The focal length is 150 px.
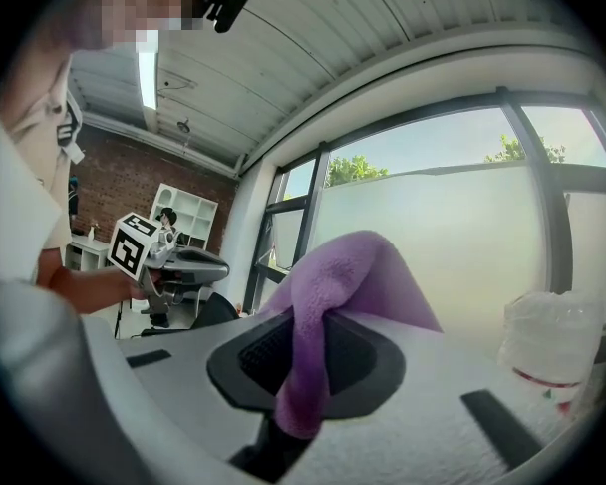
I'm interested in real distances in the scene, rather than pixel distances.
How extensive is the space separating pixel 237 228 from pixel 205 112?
1763 mm

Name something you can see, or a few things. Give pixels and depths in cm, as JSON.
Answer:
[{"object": "purple cloth", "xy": [332, 302], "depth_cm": 9.1}]

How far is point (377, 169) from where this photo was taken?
102.6 centimetres

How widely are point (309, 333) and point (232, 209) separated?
9.965ft

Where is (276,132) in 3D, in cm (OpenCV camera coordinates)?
(-33.3, -133.5, 156.0)

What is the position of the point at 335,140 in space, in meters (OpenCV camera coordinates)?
(0.337, -1.078, 1.372)

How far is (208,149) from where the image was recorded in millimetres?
2377

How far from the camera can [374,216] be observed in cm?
97.7

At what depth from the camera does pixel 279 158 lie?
6.348 ft

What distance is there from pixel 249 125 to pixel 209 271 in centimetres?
234.6

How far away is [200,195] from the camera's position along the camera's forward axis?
2.461m

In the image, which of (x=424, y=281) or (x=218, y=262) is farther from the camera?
(x=424, y=281)

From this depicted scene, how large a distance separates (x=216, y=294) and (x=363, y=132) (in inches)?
70.31

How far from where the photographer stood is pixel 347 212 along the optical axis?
45.76 inches

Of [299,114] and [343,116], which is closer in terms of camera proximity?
[343,116]

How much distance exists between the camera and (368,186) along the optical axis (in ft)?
3.425

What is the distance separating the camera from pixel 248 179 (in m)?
2.358

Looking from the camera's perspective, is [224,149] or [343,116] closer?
[343,116]
